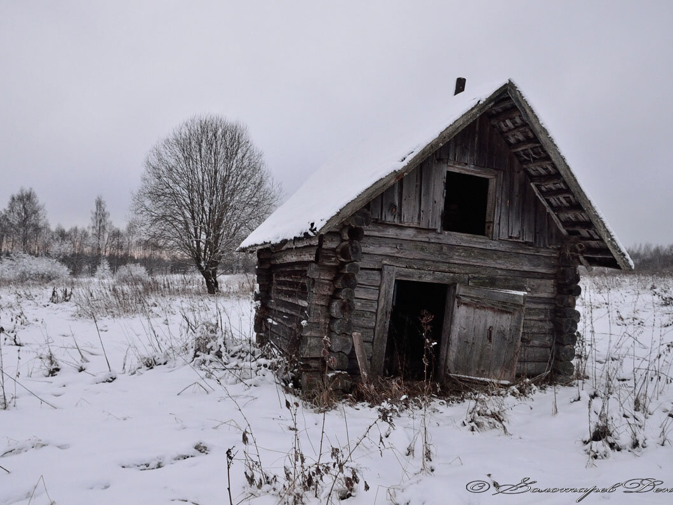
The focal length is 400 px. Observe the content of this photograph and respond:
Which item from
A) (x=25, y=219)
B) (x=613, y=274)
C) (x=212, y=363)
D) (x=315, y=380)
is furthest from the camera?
(x=25, y=219)

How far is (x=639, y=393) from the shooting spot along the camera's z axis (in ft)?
16.6

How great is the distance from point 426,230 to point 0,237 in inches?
2415

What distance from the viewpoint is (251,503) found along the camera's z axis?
2.93 metres

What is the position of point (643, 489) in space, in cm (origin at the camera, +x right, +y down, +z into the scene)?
(253, 195, 335)

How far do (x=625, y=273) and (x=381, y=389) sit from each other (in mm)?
28899

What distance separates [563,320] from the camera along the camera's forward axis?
23.2 ft

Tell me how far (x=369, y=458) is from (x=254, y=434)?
1214 millimetres

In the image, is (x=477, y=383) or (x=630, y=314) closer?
(x=477, y=383)

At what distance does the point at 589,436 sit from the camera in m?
4.34

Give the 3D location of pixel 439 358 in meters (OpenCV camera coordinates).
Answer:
(1.68, 1.73, 6.58)

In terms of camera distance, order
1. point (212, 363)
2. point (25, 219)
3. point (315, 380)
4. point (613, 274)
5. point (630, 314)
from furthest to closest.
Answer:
1. point (25, 219)
2. point (613, 274)
3. point (630, 314)
4. point (212, 363)
5. point (315, 380)

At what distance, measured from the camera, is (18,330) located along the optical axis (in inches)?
369

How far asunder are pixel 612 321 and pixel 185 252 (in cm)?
1795

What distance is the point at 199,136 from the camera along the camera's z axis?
2035cm

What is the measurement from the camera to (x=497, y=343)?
259 inches

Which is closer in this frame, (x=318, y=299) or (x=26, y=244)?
(x=318, y=299)

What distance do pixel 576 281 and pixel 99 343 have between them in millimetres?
9544

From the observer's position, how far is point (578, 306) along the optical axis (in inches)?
627

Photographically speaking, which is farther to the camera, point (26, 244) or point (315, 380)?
point (26, 244)

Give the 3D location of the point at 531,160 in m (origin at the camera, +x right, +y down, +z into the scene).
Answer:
(3.19, -1.51, 6.63)

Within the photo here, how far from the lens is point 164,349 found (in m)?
7.92

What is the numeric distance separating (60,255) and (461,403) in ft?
181
